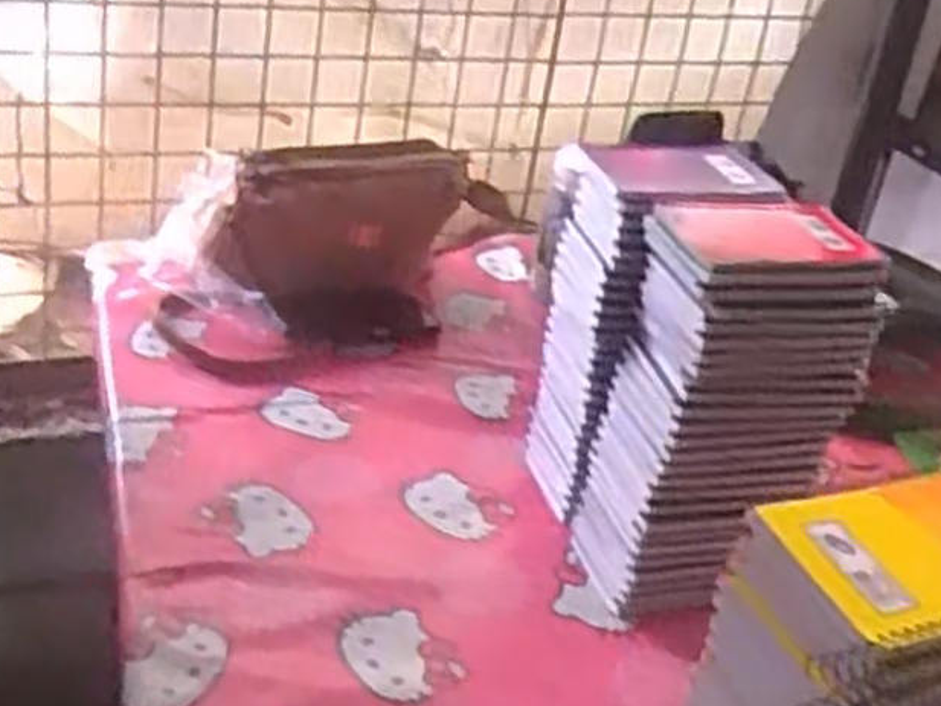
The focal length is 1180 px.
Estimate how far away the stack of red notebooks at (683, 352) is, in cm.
88.6
